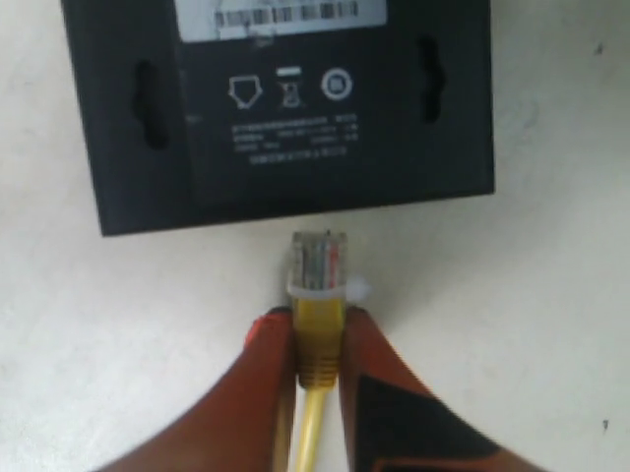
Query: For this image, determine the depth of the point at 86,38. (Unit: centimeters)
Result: 9.2
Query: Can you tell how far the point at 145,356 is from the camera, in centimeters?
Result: 12.7
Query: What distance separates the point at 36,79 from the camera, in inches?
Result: 4.5
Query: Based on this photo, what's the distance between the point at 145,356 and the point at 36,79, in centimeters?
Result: 7.2
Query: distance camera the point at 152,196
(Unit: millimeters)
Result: 98
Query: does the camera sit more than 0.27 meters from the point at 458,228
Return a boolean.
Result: False
